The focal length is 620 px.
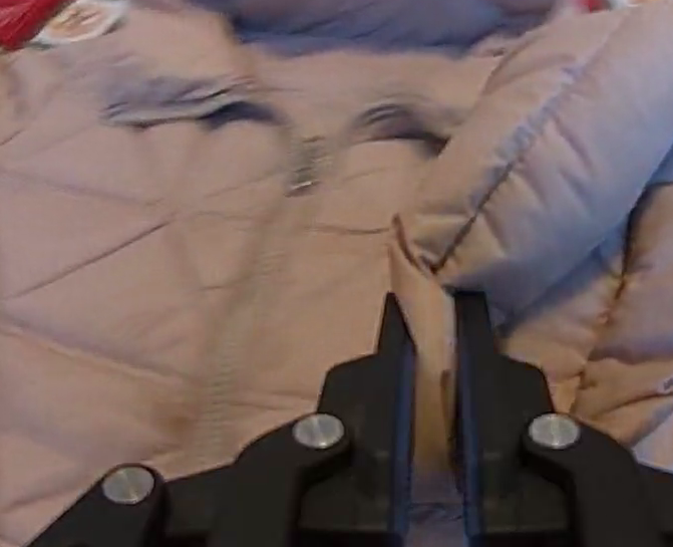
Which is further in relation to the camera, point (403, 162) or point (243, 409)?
point (403, 162)

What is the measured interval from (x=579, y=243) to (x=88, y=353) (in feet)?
0.629

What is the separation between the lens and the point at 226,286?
10.06 inches

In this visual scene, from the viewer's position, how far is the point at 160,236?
27.8 cm

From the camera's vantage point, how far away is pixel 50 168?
312 millimetres

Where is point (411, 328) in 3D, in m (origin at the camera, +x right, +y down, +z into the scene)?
(0.013, 0.010, 0.111)

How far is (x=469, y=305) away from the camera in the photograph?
0.113 meters

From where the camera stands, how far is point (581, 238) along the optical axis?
0.384ft

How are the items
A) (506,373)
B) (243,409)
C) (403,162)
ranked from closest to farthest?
(506,373) < (243,409) < (403,162)

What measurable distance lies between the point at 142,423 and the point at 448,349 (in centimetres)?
14.3

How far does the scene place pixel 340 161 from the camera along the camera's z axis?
30.3 centimetres

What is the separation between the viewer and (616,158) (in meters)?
0.114

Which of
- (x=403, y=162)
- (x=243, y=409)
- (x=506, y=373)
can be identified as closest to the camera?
(x=506, y=373)

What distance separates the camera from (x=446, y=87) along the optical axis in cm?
31.6

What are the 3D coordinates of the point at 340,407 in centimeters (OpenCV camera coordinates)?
(0.0, 2.1, 9.3)

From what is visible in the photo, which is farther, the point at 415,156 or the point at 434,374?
the point at 415,156

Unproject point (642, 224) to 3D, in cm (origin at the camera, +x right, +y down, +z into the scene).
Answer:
(6.9, -0.9, 12.8)

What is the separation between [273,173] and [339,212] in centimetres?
4.5

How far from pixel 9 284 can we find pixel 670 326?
26.2cm

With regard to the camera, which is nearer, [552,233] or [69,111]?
[552,233]

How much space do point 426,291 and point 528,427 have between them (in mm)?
39

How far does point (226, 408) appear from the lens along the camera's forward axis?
215 millimetres

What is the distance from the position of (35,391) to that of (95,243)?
0.268 feet
